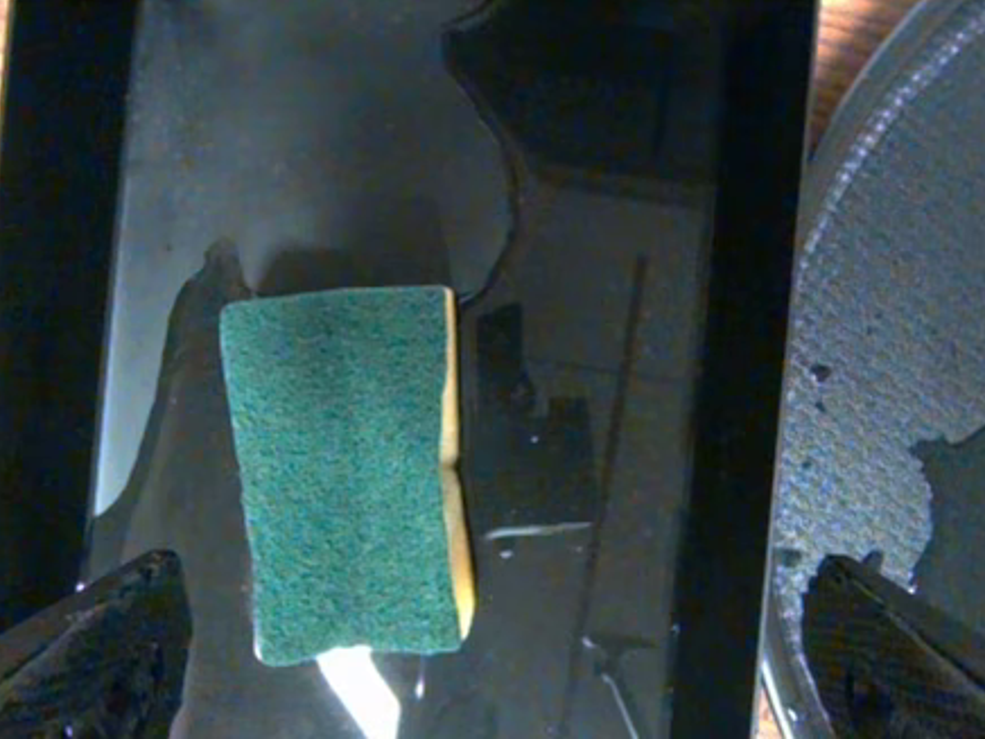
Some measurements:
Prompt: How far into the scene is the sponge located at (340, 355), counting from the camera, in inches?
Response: about 6.9 inches

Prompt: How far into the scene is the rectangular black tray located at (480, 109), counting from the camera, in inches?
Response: about 8.4 inches

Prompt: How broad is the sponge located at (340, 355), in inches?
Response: about 2.0 inches

